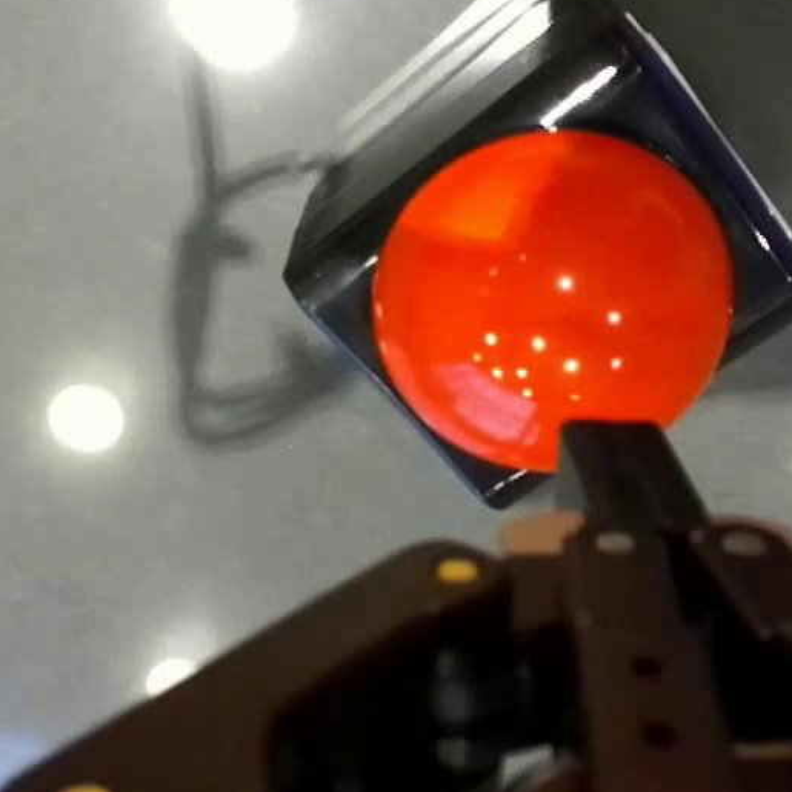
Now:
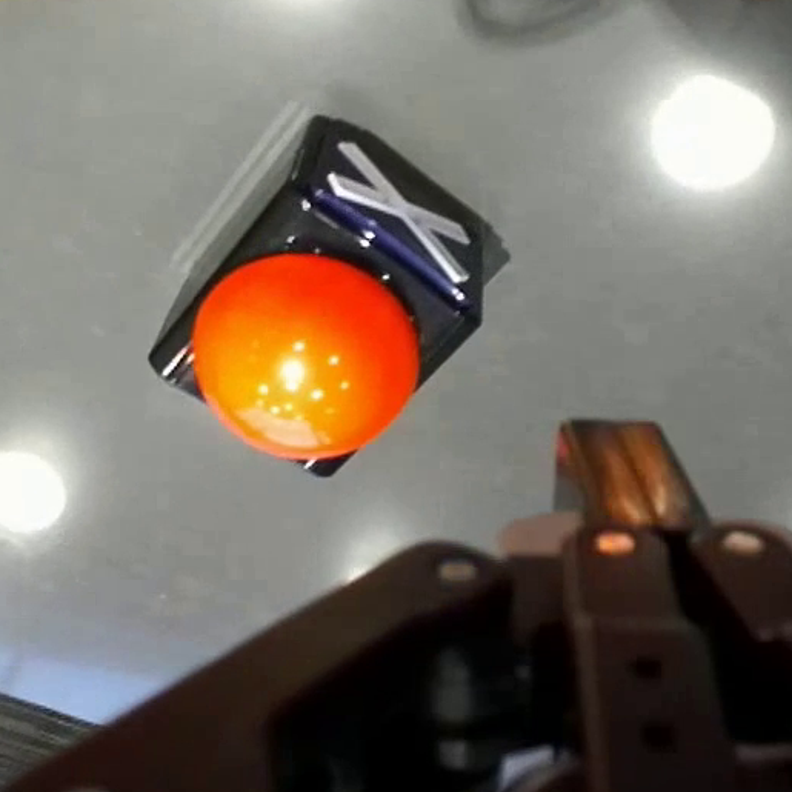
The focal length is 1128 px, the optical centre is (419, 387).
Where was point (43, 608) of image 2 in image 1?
out of view
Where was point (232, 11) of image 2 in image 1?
out of view
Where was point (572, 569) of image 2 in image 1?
on the gripper
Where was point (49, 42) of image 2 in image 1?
out of view
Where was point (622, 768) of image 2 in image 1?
on the gripper
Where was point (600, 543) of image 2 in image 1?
on the gripper
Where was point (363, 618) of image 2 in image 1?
on the gripper
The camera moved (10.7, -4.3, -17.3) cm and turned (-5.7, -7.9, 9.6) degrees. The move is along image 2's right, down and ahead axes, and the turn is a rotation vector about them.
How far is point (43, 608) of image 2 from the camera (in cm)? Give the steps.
Match in image 1: out of view, so can't triangulate
Depth ≈ 65.0 cm
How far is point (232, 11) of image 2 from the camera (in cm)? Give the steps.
Match in image 1: out of view, so can't triangulate
Depth ≈ 45.8 cm
